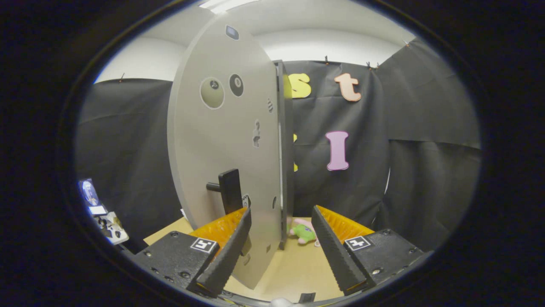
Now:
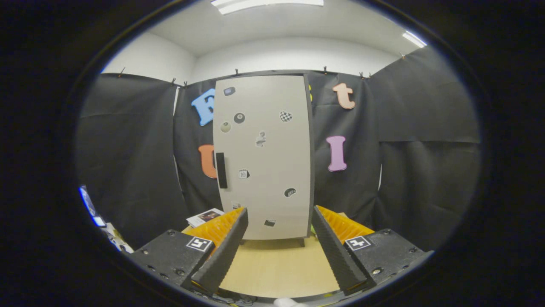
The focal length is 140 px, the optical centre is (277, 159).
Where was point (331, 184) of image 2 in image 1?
[330, 184]
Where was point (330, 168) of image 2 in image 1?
[329, 167]
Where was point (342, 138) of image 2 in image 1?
[344, 134]
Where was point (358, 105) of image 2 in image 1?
[365, 98]
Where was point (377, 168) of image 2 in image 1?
[384, 169]
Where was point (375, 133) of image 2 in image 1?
[384, 129]
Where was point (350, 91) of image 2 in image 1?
[355, 82]
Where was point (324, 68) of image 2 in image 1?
[325, 58]
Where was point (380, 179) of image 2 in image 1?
[387, 182]
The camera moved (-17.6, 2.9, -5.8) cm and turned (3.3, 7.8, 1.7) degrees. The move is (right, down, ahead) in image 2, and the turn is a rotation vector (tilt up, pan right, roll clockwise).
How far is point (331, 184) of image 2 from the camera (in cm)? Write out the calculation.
Same point in image 1: (330, 184)
Lens distortion: too large to triangulate
Depth: about 109.7 cm
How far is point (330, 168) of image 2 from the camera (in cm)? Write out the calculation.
Same point in image 1: (329, 167)
Lens distortion: small
With the camera's turn undone = (329, 167) rotated by (-3.3, -7.8, -1.7) degrees = (309, 173)
Disparity in x = 309 - 330 = -21 px
Pixels from centre = 309 - 277 = 32 px
Depth = (focal length * move right - pixels from centre * move ahead) / disparity = (140 * (-17.6) - 32 * (-5.8)) / (-21) = (-2464 - (-185.6)) / (-21) = -2278.4 / (-21) = 108.5 cm
